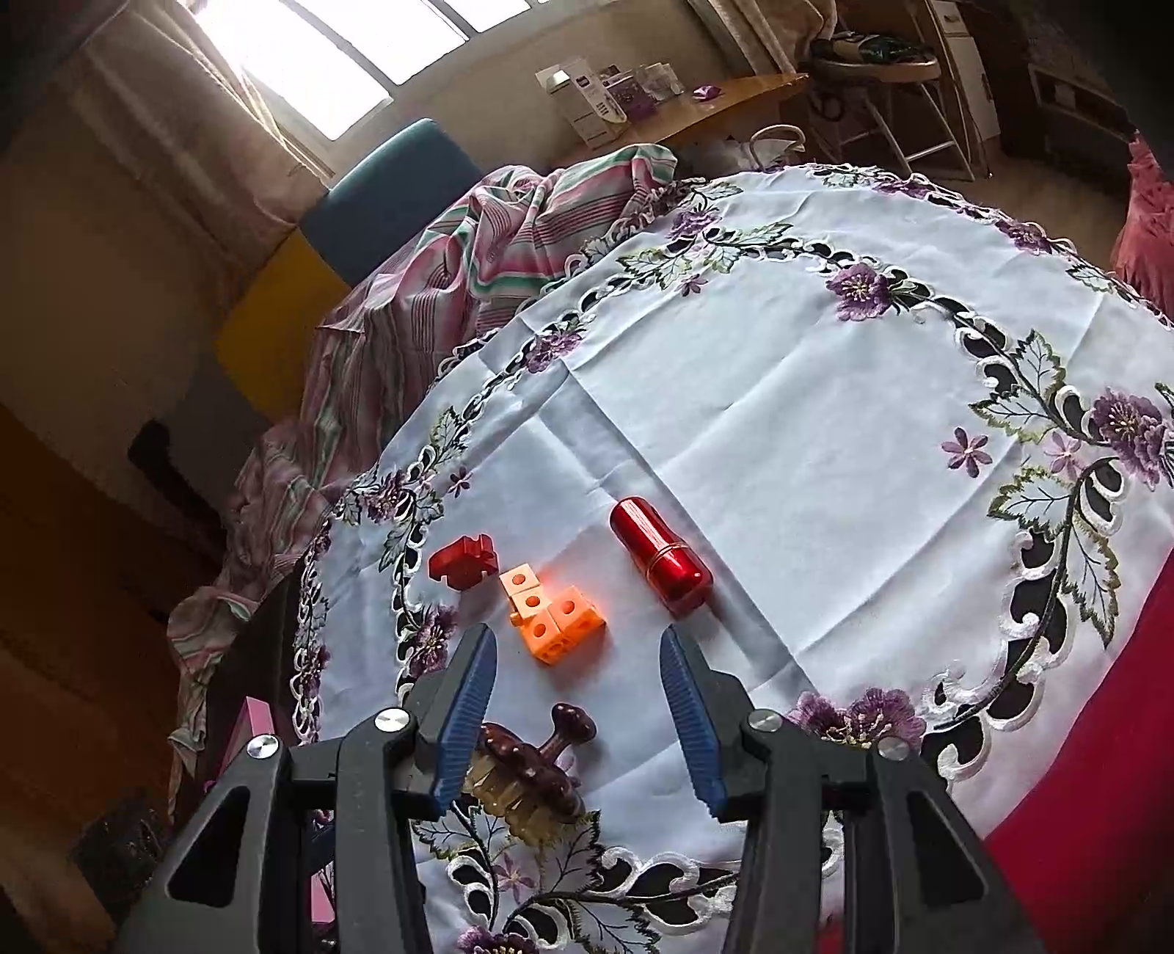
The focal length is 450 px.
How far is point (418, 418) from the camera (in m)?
0.491
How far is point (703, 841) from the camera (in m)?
0.146
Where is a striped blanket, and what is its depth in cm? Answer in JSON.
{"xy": [519, 233], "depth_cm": 47.4}
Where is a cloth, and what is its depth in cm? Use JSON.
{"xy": [874, 392], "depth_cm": 20.5}
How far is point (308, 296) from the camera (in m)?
0.781
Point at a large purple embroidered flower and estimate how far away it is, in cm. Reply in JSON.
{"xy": [862, 289], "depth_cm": 23.8}
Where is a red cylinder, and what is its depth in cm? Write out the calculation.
Pixel: (674, 571)
Edge pixels: (639, 568), (680, 537)
Apparent size = √((680 − 639)² + (568 − 537)²) = 51 px
Real size ≈ 2.5 cm
Distance from the camera = focal length × real size ÷ apparent size = 450 × 2.5 ÷ 51 = 22.1 cm
